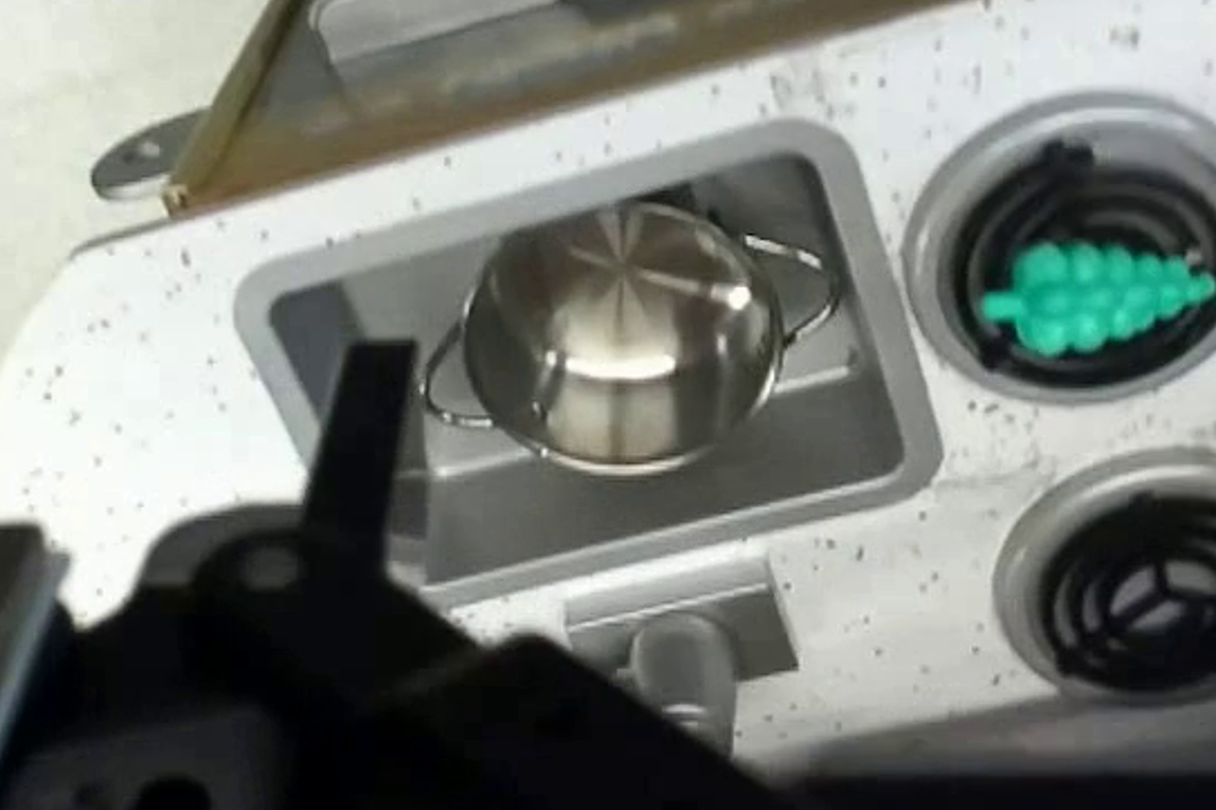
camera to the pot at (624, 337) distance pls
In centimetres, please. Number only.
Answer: 68.4
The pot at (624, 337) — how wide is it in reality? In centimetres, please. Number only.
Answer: 13.1
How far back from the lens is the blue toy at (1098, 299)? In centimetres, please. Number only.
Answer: 60.5
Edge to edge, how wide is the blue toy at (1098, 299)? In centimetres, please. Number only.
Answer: 4.4
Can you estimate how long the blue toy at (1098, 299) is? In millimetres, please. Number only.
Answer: 87
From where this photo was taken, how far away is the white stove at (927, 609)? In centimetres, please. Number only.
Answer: 72.8
